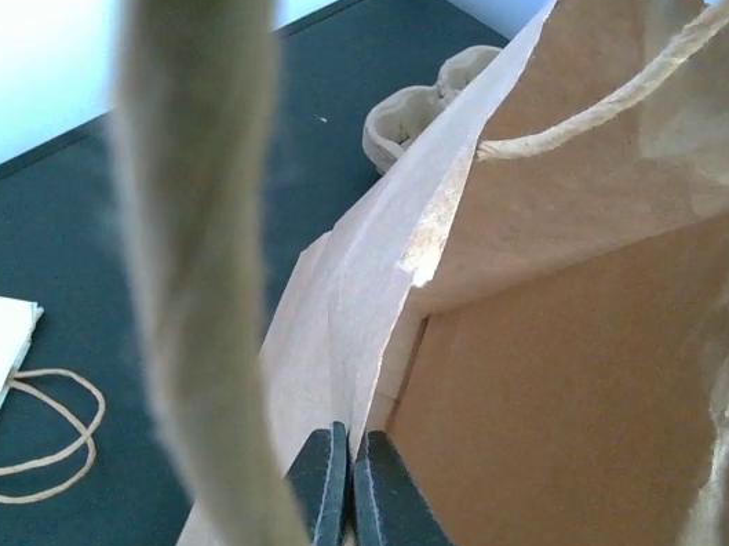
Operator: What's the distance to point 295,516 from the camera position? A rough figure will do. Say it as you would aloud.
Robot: Six centimetres
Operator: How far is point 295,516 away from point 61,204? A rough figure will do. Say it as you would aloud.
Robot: Fifty-six centimetres
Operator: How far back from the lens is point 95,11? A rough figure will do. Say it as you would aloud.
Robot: Fifty-three centimetres
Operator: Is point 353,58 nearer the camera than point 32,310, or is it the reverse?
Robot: Point 32,310
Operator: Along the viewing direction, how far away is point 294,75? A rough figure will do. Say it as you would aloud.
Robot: Sixty-seven centimetres
